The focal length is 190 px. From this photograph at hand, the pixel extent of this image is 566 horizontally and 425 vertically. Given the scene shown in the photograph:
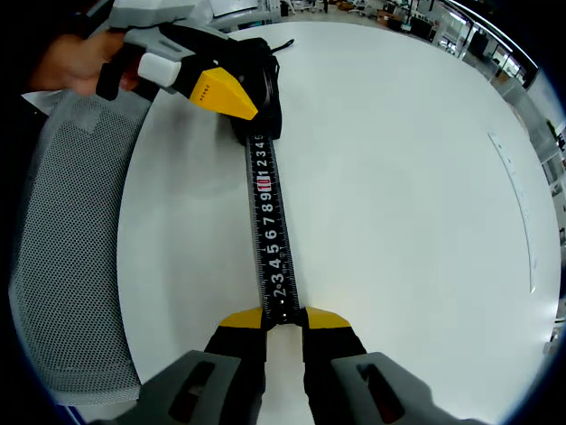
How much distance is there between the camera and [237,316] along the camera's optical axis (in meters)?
0.089

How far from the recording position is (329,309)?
0.124 m

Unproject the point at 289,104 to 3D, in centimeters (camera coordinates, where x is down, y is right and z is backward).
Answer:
(-12.1, 0.7, -18.8)

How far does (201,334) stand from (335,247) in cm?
12.9

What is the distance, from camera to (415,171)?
0.152 m

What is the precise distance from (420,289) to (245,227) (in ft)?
0.510

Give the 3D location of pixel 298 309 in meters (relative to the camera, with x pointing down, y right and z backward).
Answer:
(0.062, 0.010, -0.111)

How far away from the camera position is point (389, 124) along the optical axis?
172mm

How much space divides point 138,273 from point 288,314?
0.493 feet

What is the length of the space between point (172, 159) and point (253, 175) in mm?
111

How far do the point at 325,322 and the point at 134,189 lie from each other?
0.231 meters

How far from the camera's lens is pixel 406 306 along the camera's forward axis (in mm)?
117

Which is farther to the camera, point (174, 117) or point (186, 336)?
point (174, 117)

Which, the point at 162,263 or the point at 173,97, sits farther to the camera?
the point at 173,97

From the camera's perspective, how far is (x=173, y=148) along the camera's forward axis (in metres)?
0.184

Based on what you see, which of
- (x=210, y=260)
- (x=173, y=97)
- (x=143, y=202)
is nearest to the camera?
(x=210, y=260)

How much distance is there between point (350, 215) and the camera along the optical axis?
0.473 feet

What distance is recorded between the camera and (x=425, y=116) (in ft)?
0.579

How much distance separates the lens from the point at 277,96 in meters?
0.135

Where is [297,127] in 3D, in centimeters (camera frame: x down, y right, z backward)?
(-8.4, 1.4, -17.5)

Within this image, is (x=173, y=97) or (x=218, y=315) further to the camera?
(x=173, y=97)

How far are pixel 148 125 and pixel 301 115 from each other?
220 mm

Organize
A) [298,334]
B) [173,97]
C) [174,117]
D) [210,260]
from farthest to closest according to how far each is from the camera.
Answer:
[173,97] → [174,117] → [210,260] → [298,334]
